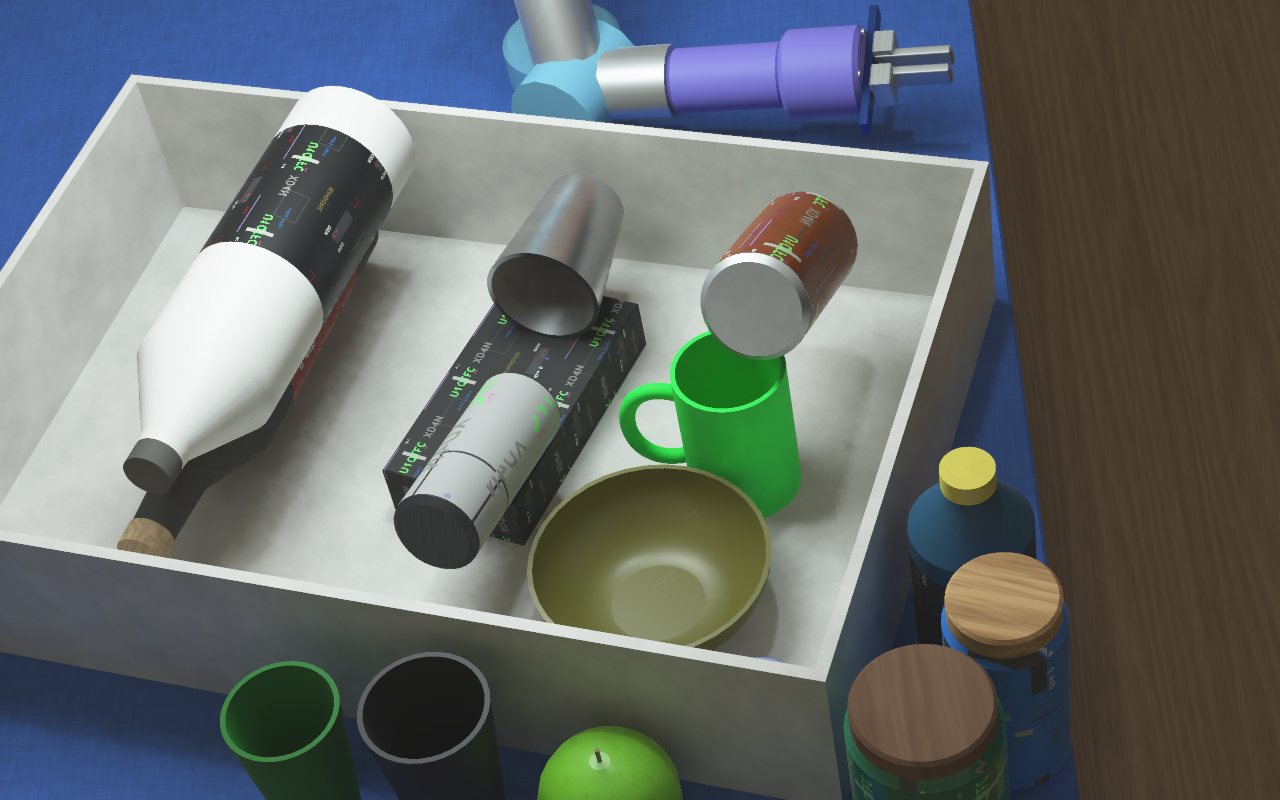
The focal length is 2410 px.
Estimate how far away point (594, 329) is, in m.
1.55
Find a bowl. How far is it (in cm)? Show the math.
Position in the image: (653, 557)
Endpoints: (538, 531), (769, 570)
Size in the image = sqrt((769 - 538)^2 + (570 - 531)^2) = 234 px
Actual size: about 14.0 cm
Distance = focal length * actual size / size in the image = 2410 * 14.0 / 234 = 144.2 cm
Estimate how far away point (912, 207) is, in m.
1.52
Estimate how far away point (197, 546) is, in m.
1.52
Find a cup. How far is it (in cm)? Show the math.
Position in the image: (567, 239)
Endpoints: (533, 332), (574, 174)
Size in the image = sqrt((574 - 533)^2 + (332 - 174)^2) = 163 px
Actual size: about 10.5 cm
Distance = focal length * actual size / size in the image = 2410 * 10.5 / 163 = 155.2 cm
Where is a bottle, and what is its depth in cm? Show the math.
Position in the image: (266, 280)
Endpoints: (198, 255), (317, 332)
Size in the image = sqrt((317 - 198)^2 + (332 - 255)^2) = 142 px
Actual size: about 8.5 cm
Distance = focal length * actual size / size in the image = 2410 * 8.5 / 142 = 144.3 cm
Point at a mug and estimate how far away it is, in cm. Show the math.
Position in the image: (726, 435)
Endpoints: (698, 468), (754, 360)
Size in the image = sqrt((754 - 698)^2 + (468 - 360)^2) = 122 px
Actual size: about 7.7 cm
Distance = focal length * actual size / size in the image = 2410 * 7.7 / 122 = 152.1 cm
